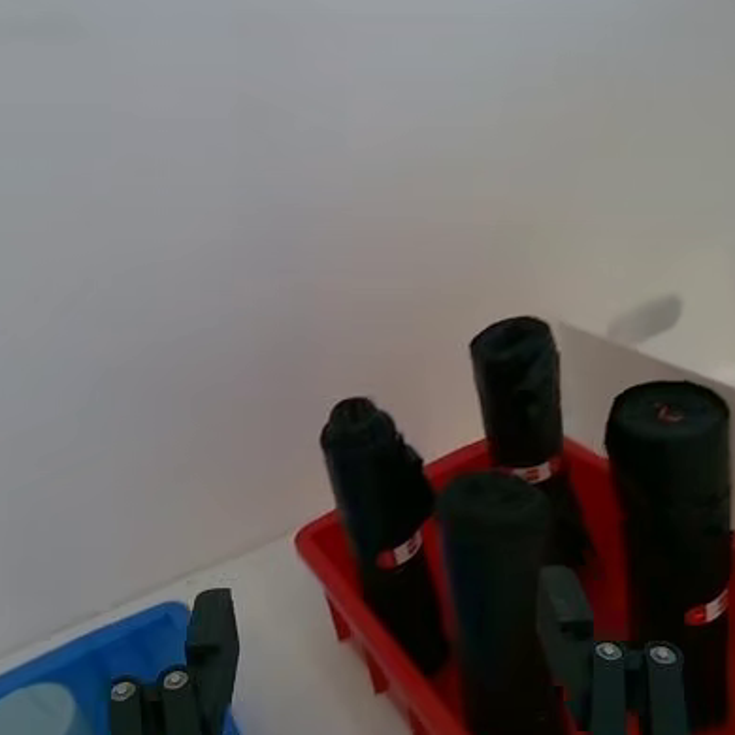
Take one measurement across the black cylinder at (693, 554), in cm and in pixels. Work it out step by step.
Actual span ≈ 4.1 cm
Opposite edges: (627, 556), (733, 553)
Span in the image = sqrt((733 - 627)^2 + (556 - 553)^2) = 106 px
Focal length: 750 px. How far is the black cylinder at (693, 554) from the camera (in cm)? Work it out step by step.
Depth = focal length * actual span / span in the image = 750 * 4.1 / 106 = 29.0 cm
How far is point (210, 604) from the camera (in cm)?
17.7
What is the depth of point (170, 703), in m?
0.15
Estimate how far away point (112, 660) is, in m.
0.38
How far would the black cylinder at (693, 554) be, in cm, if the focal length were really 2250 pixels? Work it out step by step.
Depth = focal length * actual span / span in the image = 2250 * 4.1 / 106 = 87.0 cm
